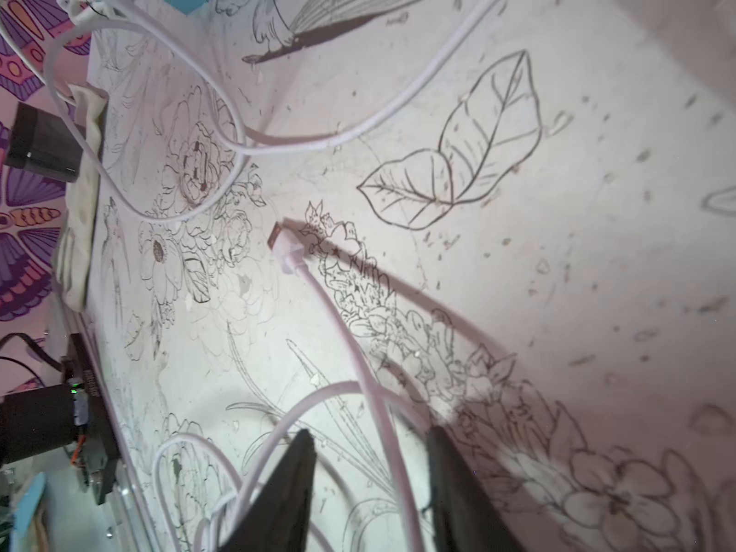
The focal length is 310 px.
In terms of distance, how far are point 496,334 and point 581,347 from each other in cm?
2.1

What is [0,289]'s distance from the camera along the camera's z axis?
1.663 feet

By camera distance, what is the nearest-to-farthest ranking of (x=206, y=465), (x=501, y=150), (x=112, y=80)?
1. (x=501, y=150)
2. (x=206, y=465)
3. (x=112, y=80)

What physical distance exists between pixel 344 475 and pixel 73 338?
458mm

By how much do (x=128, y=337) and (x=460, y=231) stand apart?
33.2cm

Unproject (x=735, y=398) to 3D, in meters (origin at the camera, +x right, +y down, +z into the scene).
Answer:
(0.075, 0.023, 0.063)

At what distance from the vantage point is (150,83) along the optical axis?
26.3 centimetres

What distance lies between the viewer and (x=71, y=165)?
370 mm

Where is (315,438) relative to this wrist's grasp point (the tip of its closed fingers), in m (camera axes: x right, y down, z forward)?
(-0.024, 0.018, 0.043)

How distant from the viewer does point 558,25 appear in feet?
0.267

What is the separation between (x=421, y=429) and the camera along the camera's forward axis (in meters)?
0.106

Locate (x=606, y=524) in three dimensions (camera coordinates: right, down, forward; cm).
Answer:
(5.8, 5.6, 7.6)

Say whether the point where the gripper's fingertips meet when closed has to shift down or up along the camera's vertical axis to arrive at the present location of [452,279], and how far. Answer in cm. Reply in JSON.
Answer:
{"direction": "up", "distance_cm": 4.8}

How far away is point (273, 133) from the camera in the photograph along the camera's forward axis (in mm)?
157

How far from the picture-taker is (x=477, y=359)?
0.312 feet

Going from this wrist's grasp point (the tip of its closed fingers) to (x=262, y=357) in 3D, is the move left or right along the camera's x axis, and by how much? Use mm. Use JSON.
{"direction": "left", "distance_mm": 56}

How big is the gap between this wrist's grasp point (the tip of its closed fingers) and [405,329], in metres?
0.037

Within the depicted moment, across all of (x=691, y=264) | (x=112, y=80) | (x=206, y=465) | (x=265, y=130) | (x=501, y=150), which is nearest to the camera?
(x=691, y=264)

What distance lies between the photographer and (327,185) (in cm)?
13.4

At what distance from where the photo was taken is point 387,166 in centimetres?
11.5

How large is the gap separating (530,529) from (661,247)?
0.076 meters

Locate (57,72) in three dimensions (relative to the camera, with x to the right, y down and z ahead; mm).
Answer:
(-443, -271, 438)

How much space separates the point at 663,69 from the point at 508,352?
0.072 metres

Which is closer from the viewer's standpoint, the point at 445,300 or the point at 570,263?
the point at 570,263

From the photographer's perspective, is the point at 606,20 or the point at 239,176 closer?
the point at 606,20
